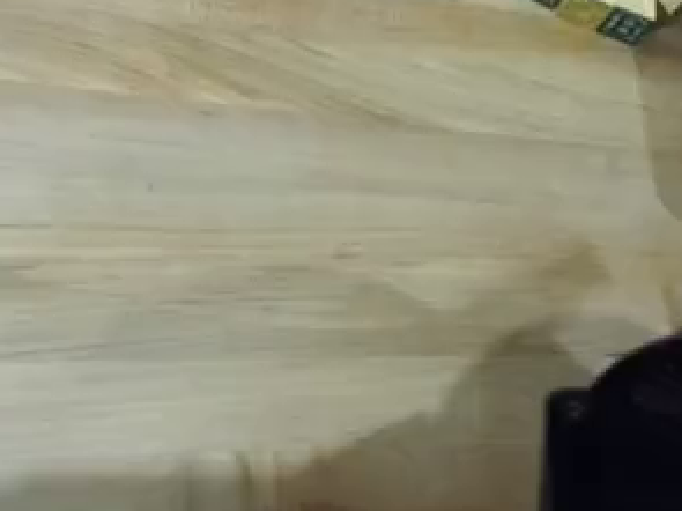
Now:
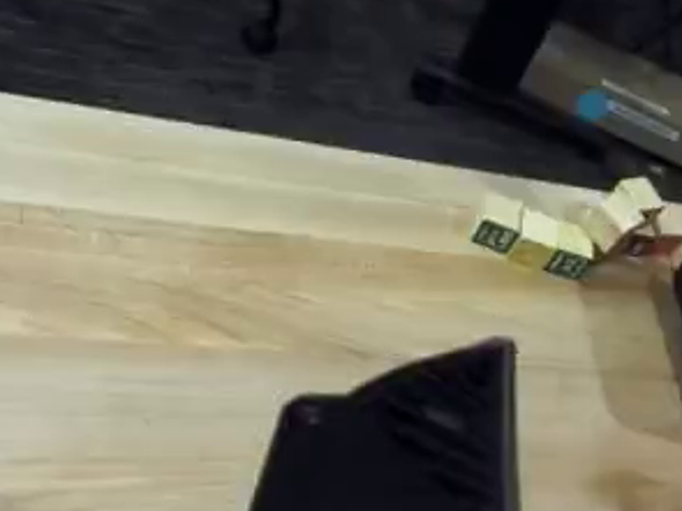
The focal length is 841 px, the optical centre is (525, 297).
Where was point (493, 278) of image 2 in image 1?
[538, 38]
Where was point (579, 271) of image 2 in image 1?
[637, 34]
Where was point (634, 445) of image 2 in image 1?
out of view
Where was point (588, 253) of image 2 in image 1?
[650, 13]
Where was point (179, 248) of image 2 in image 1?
out of view
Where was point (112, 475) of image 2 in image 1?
[113, 244]
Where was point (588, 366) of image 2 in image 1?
[639, 146]
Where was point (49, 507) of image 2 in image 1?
[47, 277]
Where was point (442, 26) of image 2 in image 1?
out of view
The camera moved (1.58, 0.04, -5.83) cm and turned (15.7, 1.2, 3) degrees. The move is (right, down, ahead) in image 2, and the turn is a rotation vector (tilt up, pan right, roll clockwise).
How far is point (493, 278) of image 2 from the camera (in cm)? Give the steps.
Same point in image 1: (538, 38)
Lens distortion: small
Without the rotation = (538, 38) rotated by (-15.7, -1.2, -3) degrees = (513, 276)
Shift in x = 513 - 493 = 20 px
Pixels from centre = 513 - 525 = -12 px
Depth = (focal length * move right - pixels from centre * move ahead) / shift = (841 * 1.58 - (-12) * (-5.83)) / 20 = (1328.78 - 69.96) / 20 = 1258.82 / 20 = 62.9 cm
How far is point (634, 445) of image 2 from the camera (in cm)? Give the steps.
Same point in image 1: out of view, so can't triangulate
Depth by eye ~ 60.5 cm
